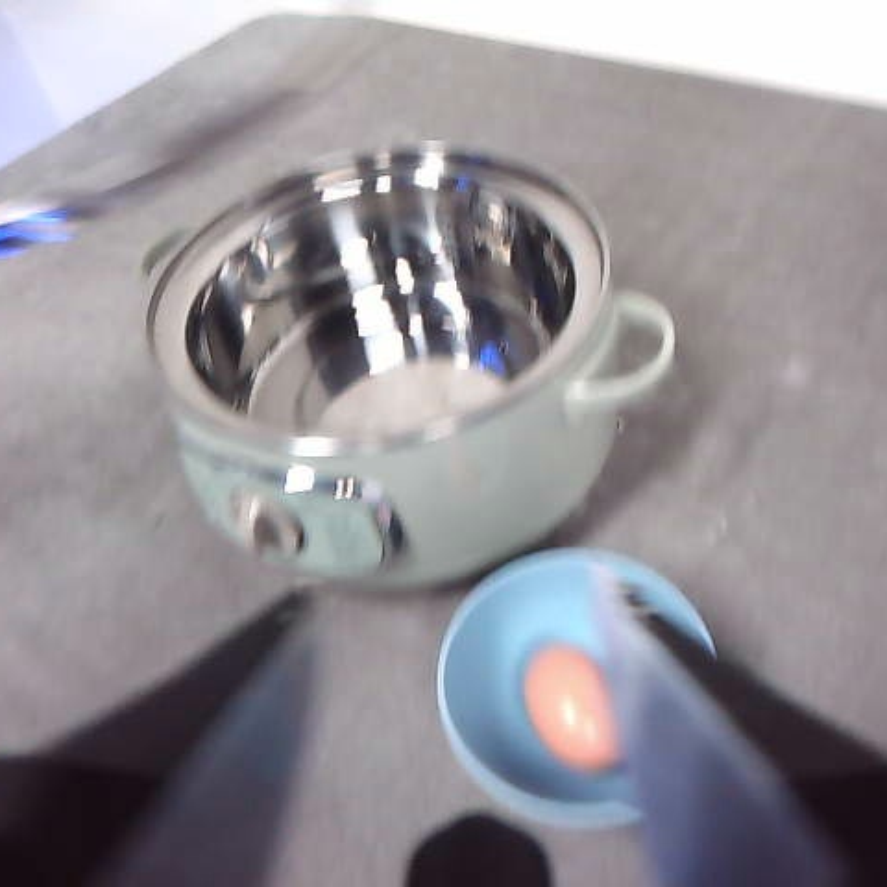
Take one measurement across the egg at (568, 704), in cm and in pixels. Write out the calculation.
Real size ≈ 5.6 cm
Opposite edges: (554, 646), (585, 771)
Size in the image = √((585 − 554)² + (771 − 646)²) = 129 px
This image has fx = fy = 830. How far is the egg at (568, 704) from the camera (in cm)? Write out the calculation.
Depth = focal length × real size ÷ size in the image = 830 × 5.6 ÷ 129 = 36.0 cm
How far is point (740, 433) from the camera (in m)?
0.500
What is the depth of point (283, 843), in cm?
37.9
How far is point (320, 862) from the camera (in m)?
0.372
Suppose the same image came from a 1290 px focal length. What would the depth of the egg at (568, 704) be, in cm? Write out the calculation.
Depth = focal length × real size ÷ size in the image = 1290 × 5.6 ÷ 129 = 56.0 cm
